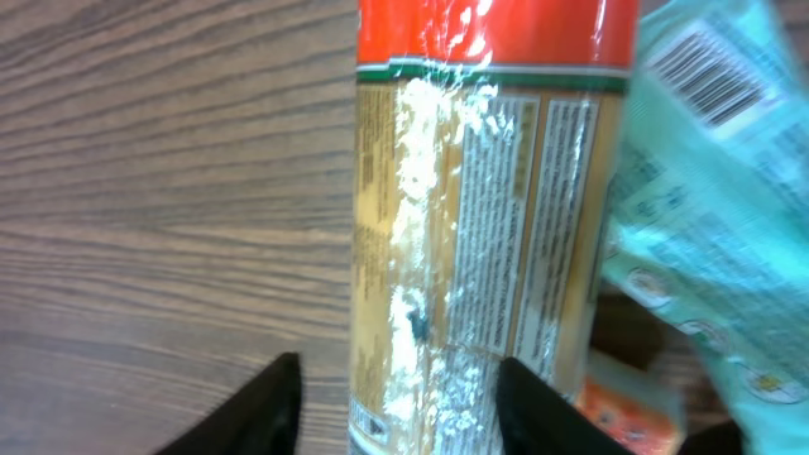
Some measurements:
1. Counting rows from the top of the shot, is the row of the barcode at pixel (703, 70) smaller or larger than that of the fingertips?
The row number is smaller for the barcode at pixel (703, 70).
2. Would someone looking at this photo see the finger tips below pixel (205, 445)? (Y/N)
N.
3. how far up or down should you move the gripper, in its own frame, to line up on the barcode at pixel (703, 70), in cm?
It's 6cm up in the gripper's frame.
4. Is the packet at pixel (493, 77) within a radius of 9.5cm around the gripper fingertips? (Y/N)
Y
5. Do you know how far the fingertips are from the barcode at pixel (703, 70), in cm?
I estimate 11cm.
